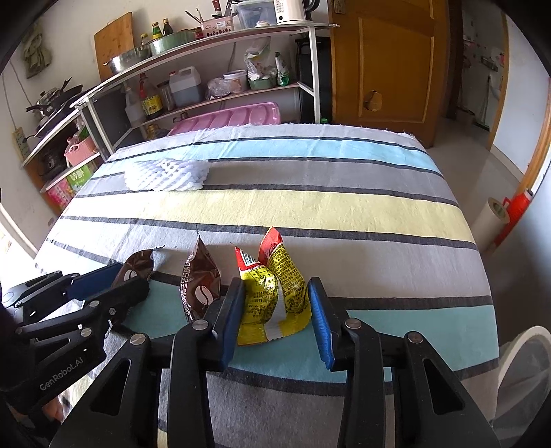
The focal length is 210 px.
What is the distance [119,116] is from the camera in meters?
0.796

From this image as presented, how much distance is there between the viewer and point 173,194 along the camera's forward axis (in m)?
0.206

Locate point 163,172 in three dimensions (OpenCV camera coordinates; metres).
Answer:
(-0.112, -0.060, 0.189)

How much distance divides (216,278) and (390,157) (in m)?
0.220

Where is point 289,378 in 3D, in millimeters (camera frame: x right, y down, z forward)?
(8, 78, 93)

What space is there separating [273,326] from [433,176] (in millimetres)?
222

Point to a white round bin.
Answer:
(523, 372)

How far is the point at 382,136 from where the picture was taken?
9.44 inches

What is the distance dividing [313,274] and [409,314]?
0.068 meters

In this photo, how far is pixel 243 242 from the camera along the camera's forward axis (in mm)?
156

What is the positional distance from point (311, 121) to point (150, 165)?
3.556 feet

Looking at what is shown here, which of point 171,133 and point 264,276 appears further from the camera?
point 171,133

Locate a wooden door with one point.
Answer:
(389, 62)

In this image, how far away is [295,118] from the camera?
3.883ft

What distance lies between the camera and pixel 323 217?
162 millimetres

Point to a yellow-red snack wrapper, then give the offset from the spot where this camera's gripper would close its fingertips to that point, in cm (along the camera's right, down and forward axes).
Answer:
(272, 293), offset (-0.2, -0.3, -1.8)

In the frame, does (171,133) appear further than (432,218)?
Yes

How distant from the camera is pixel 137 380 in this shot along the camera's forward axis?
0.142ft

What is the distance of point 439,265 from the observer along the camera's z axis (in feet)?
0.390

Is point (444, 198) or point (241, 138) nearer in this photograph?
point (444, 198)
